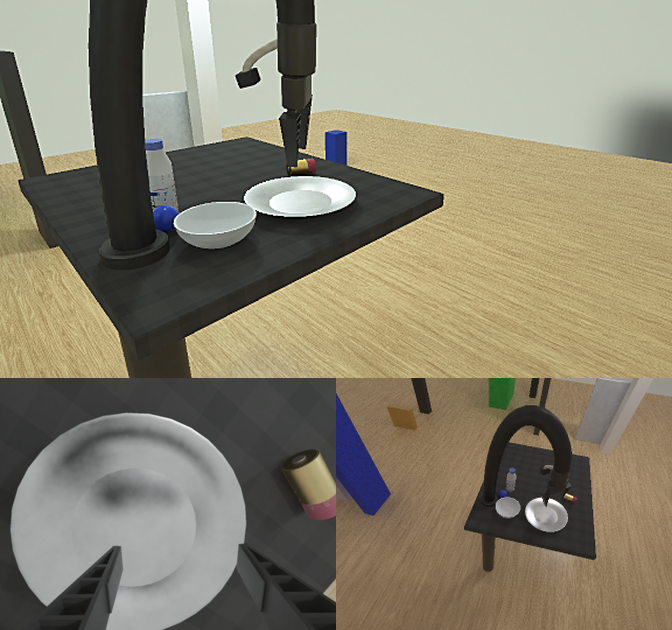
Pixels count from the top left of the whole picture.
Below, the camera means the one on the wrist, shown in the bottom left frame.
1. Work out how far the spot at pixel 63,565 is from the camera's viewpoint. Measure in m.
0.210
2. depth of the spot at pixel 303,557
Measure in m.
0.272
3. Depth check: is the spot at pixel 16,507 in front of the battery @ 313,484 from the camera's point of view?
yes
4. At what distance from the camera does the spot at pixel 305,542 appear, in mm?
267
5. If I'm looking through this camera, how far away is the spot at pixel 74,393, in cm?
18.8
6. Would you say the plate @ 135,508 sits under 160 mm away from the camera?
no
